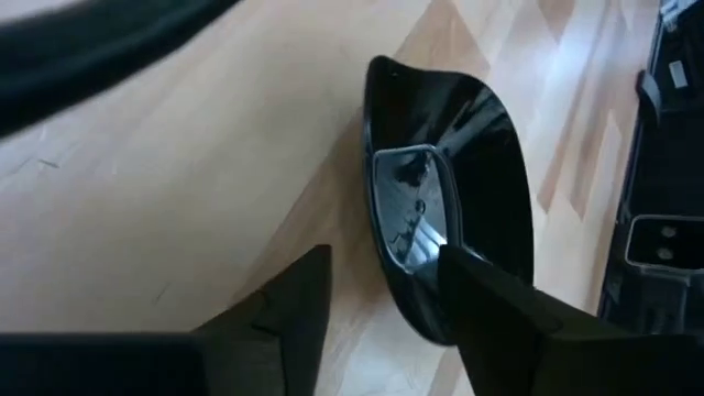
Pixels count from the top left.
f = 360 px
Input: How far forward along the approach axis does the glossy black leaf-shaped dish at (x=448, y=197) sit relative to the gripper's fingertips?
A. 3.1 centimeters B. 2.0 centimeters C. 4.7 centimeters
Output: A
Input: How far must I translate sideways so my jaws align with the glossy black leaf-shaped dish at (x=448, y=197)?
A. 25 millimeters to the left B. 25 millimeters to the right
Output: B
